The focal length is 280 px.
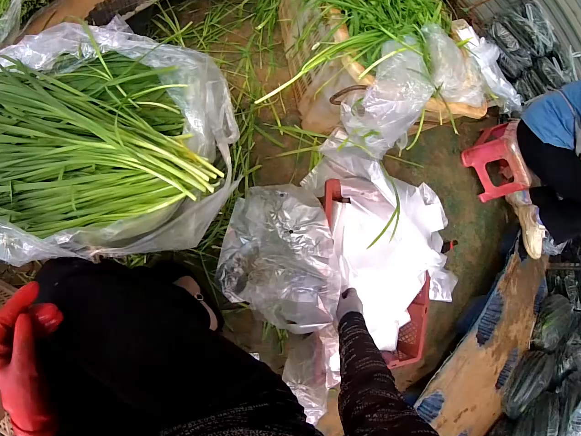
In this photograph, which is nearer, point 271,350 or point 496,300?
point 271,350

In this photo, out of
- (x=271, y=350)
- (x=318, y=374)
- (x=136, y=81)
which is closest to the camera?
(x=136, y=81)

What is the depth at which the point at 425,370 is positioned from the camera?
822 mm

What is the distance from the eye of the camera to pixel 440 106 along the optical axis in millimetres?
495

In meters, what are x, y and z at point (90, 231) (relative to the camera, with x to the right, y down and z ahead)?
(-0.230, 0.014, 0.262)

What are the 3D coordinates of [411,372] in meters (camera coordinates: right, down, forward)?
(0.419, 0.524, 0.790)

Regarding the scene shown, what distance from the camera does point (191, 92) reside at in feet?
1.131

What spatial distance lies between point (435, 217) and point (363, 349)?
0.433 meters

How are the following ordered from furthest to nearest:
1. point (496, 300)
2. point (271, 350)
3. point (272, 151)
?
point (496, 300) > point (272, 151) > point (271, 350)

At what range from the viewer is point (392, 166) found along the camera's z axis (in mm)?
855

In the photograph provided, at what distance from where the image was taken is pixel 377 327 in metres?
0.701

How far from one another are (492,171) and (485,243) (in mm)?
349

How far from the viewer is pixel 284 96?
761 mm

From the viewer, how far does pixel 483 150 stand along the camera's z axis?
88.2 cm

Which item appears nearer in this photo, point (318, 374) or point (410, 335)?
point (318, 374)

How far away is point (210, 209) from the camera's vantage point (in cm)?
39.5

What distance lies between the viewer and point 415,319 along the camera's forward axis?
706 millimetres

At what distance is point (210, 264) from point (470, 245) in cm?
96.3

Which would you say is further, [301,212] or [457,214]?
[457,214]

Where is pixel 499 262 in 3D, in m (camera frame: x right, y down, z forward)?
(0.973, 0.196, 1.027)

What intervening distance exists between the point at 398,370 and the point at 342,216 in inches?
22.07

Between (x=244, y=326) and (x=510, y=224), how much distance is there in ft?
4.296

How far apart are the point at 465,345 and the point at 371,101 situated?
836 mm
